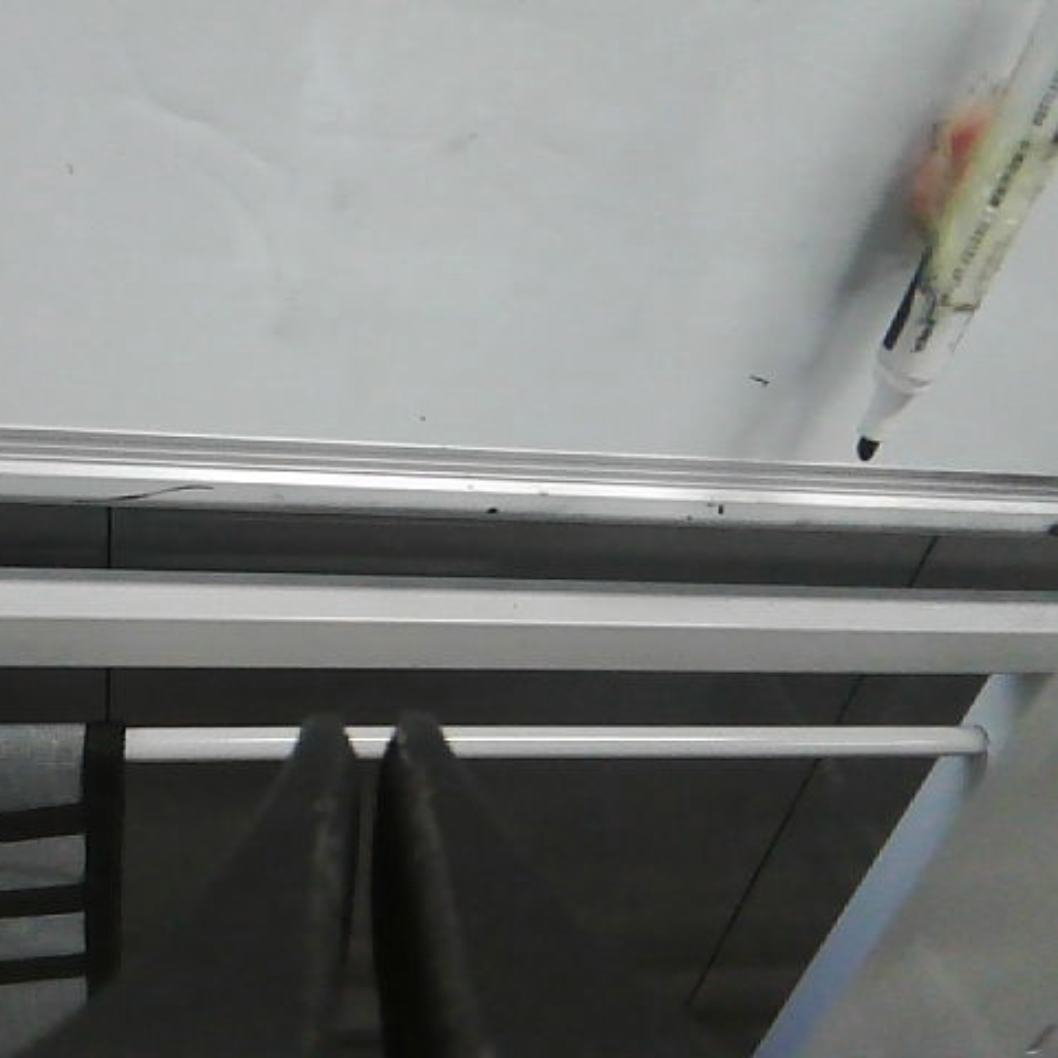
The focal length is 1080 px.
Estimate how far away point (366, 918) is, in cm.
10.6
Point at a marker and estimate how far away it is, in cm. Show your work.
Pixel: (992, 159)
Opposite edges: (912, 199), (1005, 250)
Apparent size = √((1005 - 912)² + (250 - 199)²) = 106 px
Physical size ≈ 2.3 cm
Distance from the camera = focal length · physical size / apparent size = 1080 · 2.3 / 106 = 23.4 cm
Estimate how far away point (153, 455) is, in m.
0.265
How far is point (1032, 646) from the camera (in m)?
0.345
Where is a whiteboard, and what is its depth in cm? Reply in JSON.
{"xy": [560, 225], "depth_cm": 24.6}
